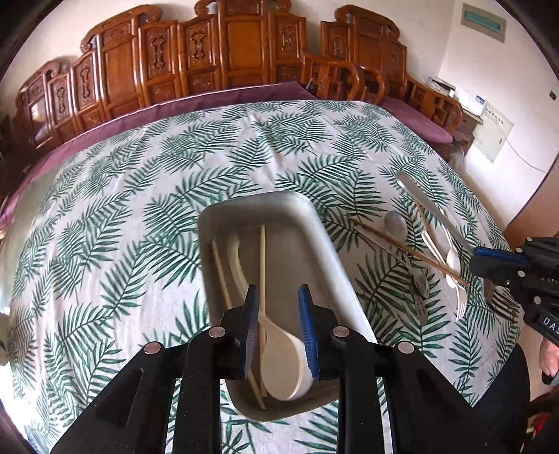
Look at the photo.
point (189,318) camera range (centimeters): 20
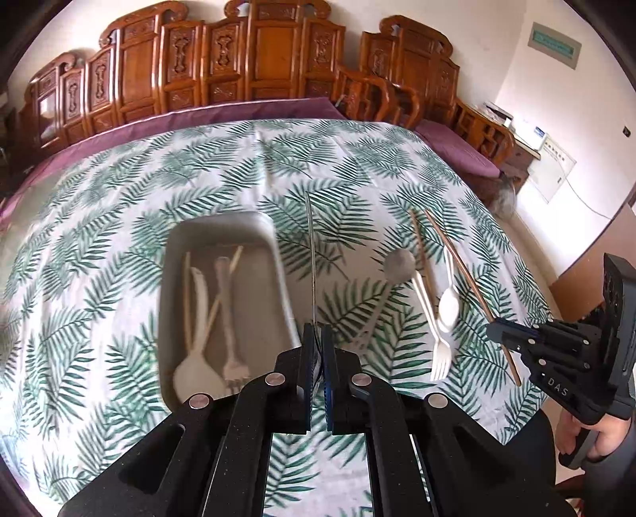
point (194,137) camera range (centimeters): 47
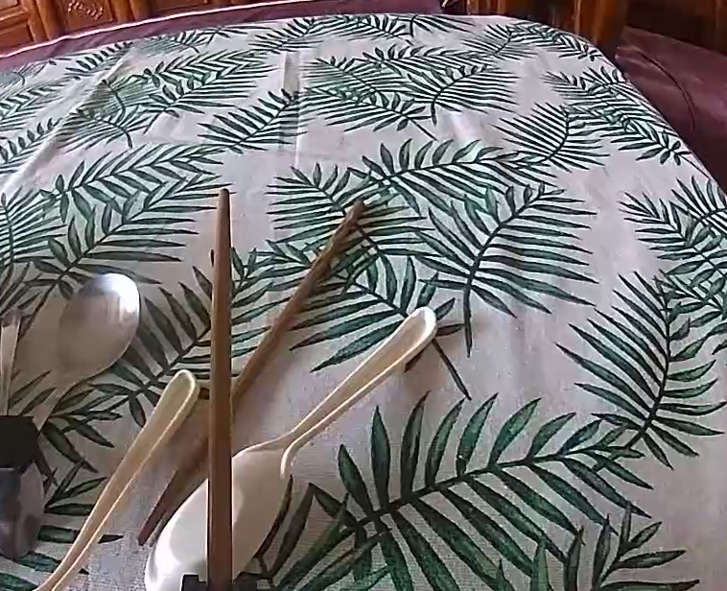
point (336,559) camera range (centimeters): 17
